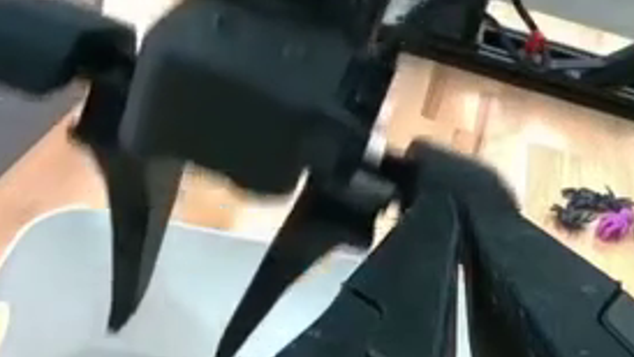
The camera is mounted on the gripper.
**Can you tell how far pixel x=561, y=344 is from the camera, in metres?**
Approximately 0.065 metres.

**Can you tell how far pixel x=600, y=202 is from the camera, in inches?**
Approximately 20.8 inches.

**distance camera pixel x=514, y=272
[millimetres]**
Approximately 79 millimetres.

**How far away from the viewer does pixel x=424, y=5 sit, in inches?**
Approximately 25.9 inches.

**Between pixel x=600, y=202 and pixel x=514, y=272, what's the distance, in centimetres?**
Approximately 48.6 centimetres.

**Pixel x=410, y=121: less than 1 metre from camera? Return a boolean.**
True

